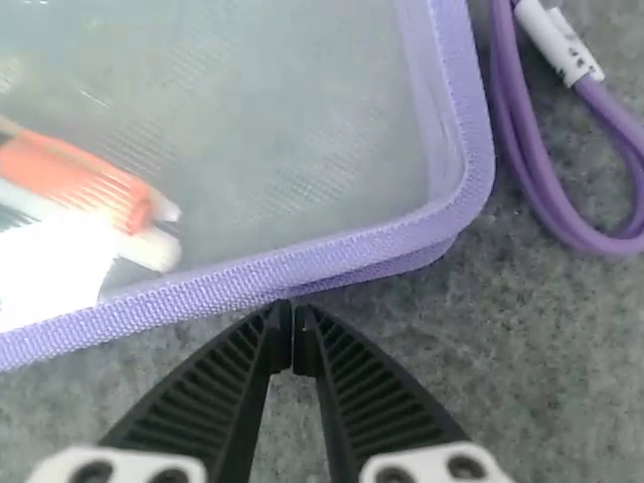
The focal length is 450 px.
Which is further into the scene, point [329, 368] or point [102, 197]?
Point [102, 197].

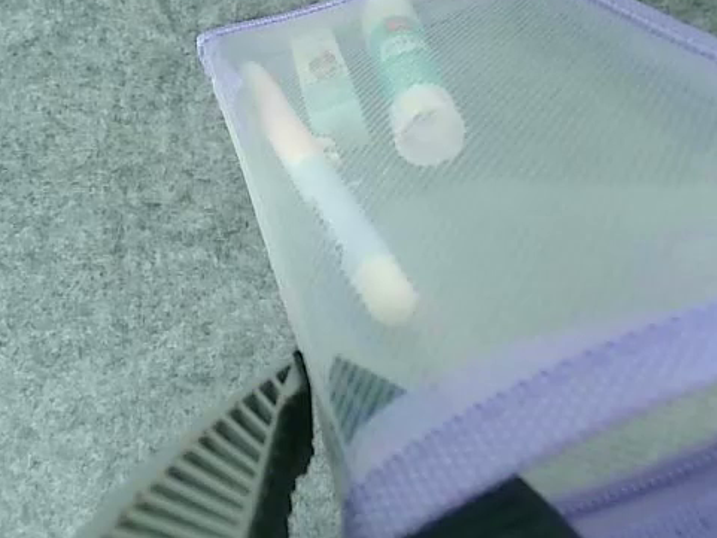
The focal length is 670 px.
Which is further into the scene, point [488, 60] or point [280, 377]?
Point [488, 60].

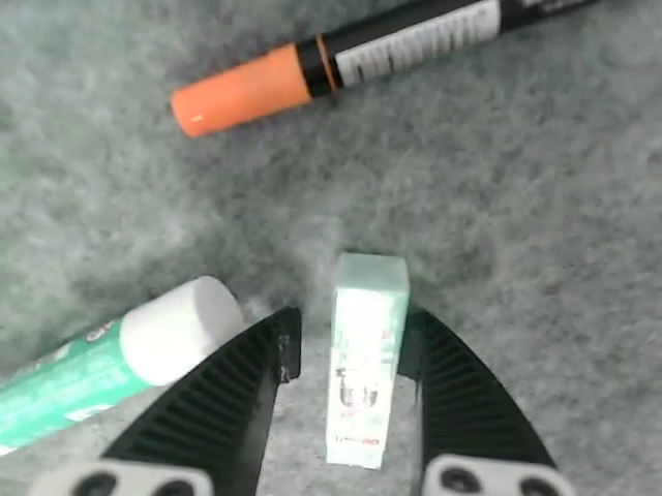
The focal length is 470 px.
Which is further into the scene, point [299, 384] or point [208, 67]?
Point [299, 384].

